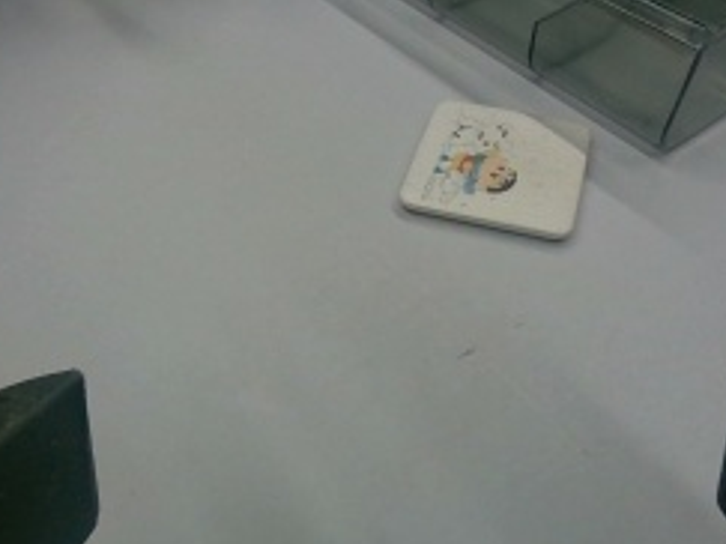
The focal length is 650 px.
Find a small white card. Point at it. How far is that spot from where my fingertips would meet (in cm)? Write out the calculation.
Where the fingertips would meet: at (399, 401), depth ≈ 11.2 cm
Small white card: at (497, 171), depth ≈ 22.2 cm
Forward = object depth − fingertip depth = 22.2 − 11.2 = 11.0 cm
Right of the fingertips ≈ 4.3 cm
Down from the fingertips ≈ -7.0 cm
Straight-line distance = √(forward² + right² + down²) = √(11.0² + 4.3² + (-7.0)²) = 13.7 cm
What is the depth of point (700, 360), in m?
0.18
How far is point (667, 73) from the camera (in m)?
0.20
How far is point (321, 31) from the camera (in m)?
0.28
